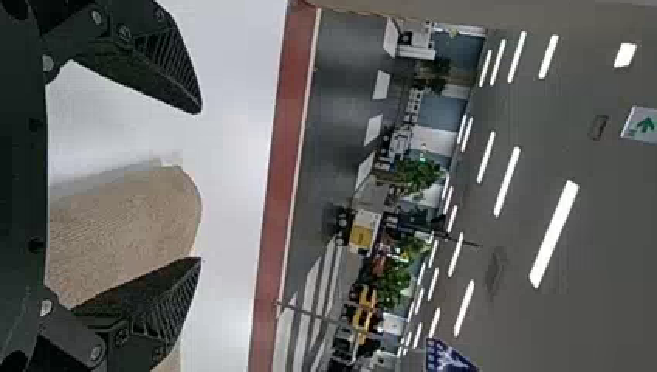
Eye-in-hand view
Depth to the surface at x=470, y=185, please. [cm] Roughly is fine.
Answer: 950 centimeters
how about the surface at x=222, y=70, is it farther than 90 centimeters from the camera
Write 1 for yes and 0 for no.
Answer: 0
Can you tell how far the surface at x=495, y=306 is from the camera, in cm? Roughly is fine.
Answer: 512 centimeters
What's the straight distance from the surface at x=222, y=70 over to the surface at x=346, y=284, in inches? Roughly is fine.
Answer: 341 inches
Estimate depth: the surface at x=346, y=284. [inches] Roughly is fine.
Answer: 338 inches
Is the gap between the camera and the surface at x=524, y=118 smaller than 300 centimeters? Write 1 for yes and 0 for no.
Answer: 0
